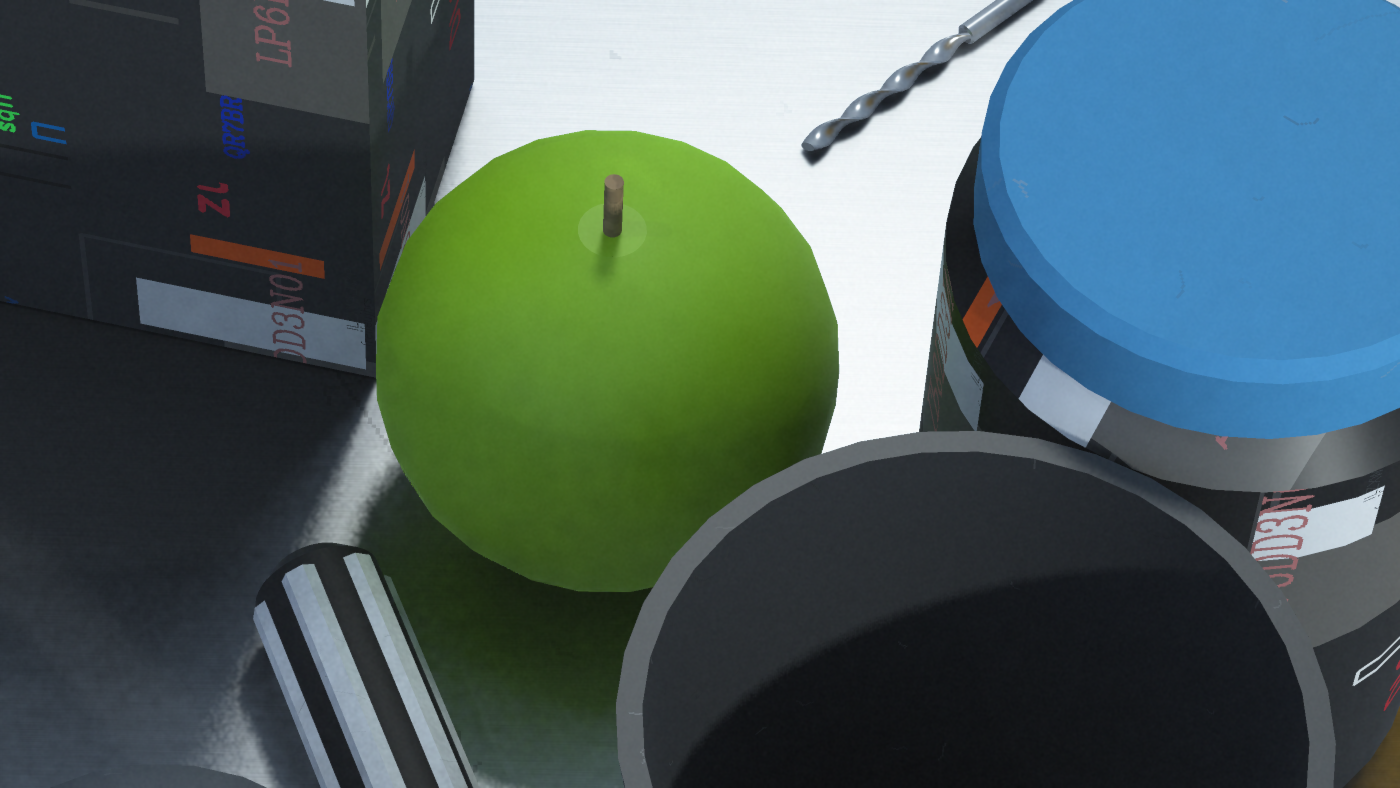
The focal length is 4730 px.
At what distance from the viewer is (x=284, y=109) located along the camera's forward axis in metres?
0.630

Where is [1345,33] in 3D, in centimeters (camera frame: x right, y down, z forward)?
(7.9, -4.4, 57.8)

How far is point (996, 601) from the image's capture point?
0.577m

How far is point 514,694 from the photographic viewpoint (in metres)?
0.645

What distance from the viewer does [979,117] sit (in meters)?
0.708

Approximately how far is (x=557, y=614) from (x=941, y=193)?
94 mm

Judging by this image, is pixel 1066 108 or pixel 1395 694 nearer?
pixel 1066 108

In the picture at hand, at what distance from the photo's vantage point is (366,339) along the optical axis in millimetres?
668

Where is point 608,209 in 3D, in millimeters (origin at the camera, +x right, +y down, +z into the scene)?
(-12, -24, 614)

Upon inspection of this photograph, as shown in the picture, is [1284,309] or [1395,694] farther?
[1395,694]

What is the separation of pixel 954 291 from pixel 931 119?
13.3cm

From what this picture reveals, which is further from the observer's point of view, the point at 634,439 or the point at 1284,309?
the point at 634,439

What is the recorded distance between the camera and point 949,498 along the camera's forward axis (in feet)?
1.852

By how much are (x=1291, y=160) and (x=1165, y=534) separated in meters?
0.048

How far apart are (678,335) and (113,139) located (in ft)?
0.284

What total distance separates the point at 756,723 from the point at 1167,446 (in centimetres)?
6.2

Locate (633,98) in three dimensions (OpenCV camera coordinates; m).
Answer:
(-0.010, -0.044, 0.708)

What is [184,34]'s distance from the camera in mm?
622

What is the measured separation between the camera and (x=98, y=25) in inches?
24.57

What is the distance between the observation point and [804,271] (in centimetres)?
63.1

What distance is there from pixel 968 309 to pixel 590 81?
0.484 feet
